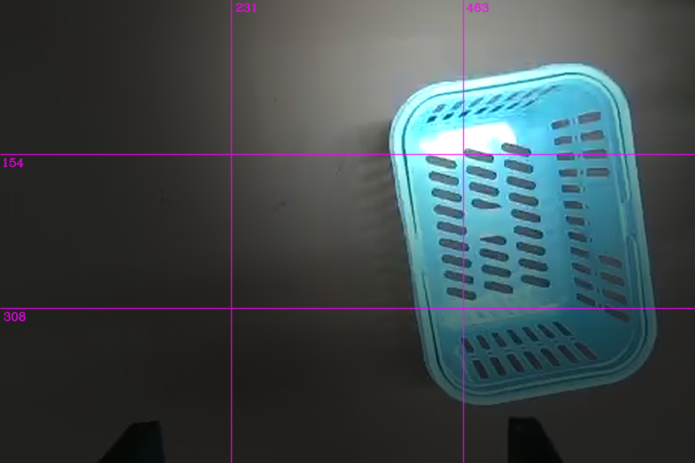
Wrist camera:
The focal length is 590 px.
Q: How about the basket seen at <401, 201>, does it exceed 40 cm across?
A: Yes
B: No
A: B
